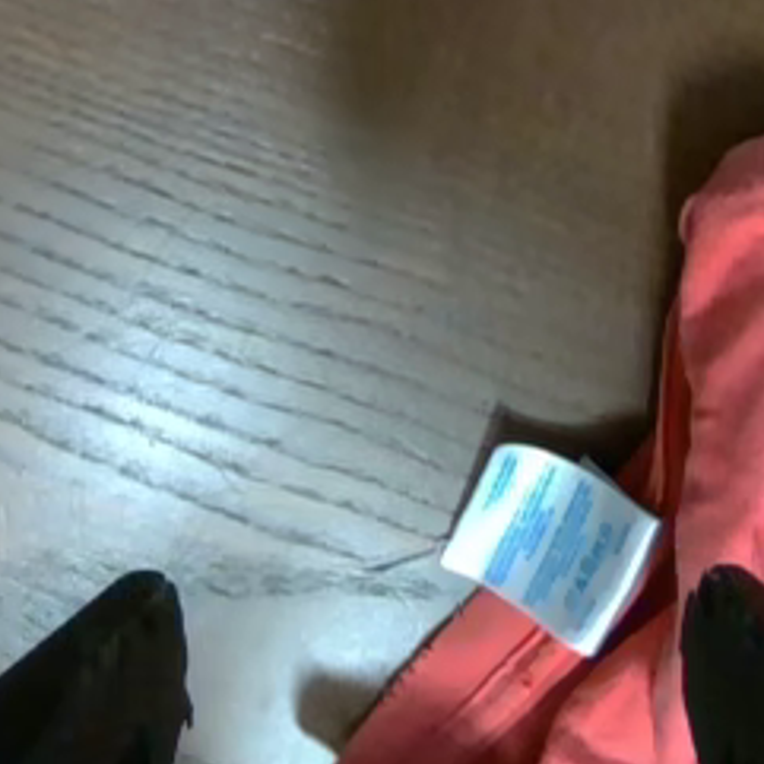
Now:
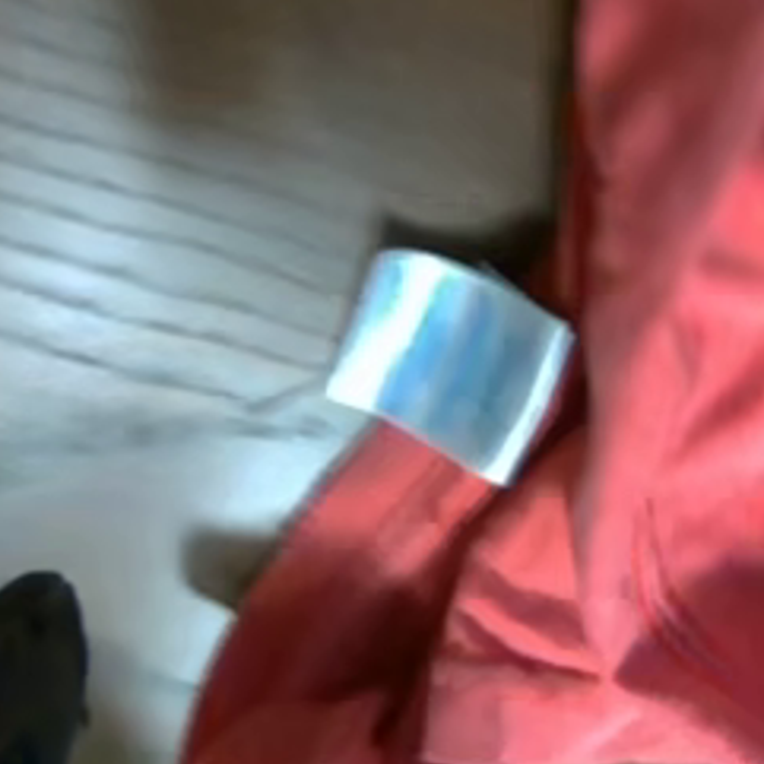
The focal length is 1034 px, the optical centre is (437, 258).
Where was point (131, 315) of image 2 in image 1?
[276, 480]
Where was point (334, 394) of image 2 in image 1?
[447, 563]
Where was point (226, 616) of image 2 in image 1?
[331, 758]
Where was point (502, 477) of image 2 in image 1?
[590, 650]
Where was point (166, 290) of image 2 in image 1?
[309, 460]
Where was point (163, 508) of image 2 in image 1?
[286, 652]
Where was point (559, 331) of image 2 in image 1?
[650, 524]
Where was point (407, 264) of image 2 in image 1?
[520, 456]
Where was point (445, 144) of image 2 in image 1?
[559, 353]
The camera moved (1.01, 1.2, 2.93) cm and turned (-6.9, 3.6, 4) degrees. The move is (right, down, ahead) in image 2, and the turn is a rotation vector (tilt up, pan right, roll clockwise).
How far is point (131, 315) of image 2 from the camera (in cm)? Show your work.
Match in image 1: (276, 480)
Lens distortion: small
Without the rotation = (276, 480) rotated by (6.9, -3.6, -4) degrees = (224, 367)
Disparity in x = 224 - 131 = 93 px
Pixels from centre = 224 - 437 = -213 px
Depth = (focal length · move right - pixels from centre · move ahead) / disparity = (1034 · 1.01 - (-213) · 2.93) / 93 = (1044.34 - (-624.09)) / 93 = 1668.43 / 93 = 17.9 cm
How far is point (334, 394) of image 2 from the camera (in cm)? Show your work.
Match in image 1: (447, 563)
Lens distortion: small
Without the rotation = (447, 563) rotated by (6.9, -3.6, -4) degrees = (399, 433)
Disparity in x = 399 - 334 = 65 px
Pixels from centre = 399 - 437 = -38 px
Depth = (focal length · move right - pixels from centre · move ahead) / disparity = (1034 · 1.01 - (-38) · 2.93) / 65 = (1044.34 - (-111.34)) / 65 = 1155.68 / 65 = 17.8 cm
